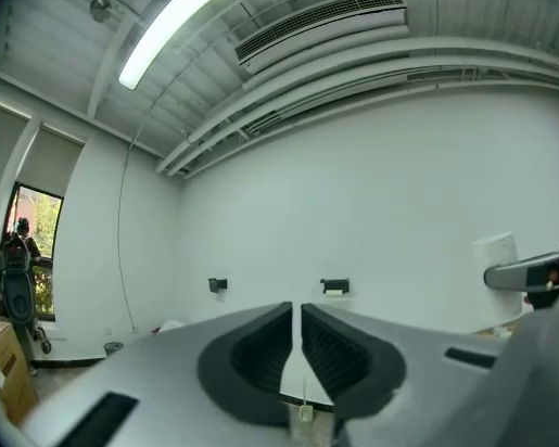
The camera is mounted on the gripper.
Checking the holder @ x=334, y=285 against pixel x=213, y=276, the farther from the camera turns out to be pixel x=213, y=276.
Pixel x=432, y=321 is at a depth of 65 cm.
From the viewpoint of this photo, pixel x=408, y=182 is 88 cm away.
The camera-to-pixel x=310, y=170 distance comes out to 130 cm.
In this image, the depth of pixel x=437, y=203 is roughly 76 cm.
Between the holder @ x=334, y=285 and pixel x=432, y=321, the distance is 67 cm.
